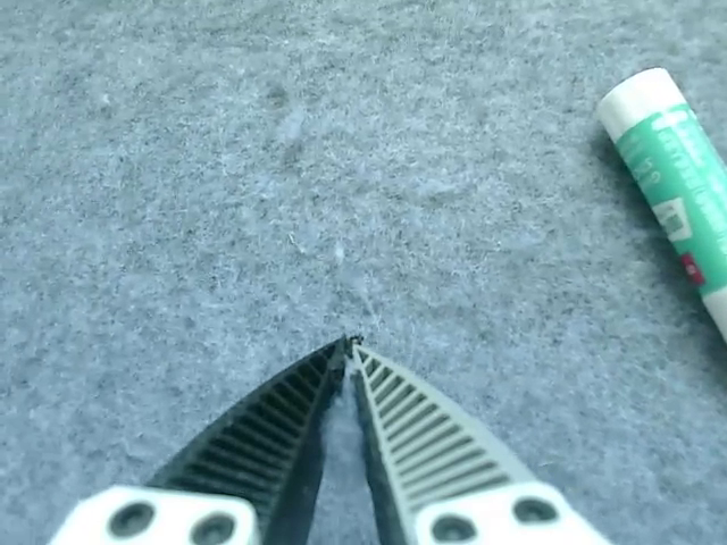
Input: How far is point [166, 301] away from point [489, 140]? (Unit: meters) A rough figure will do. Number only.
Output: 0.12
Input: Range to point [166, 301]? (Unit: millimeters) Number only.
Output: 175
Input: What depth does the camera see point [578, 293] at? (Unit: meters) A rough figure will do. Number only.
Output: 0.15
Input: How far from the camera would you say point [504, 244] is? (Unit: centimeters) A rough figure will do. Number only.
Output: 15
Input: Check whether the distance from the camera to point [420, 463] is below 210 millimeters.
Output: Yes.
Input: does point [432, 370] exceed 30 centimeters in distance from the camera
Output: No.
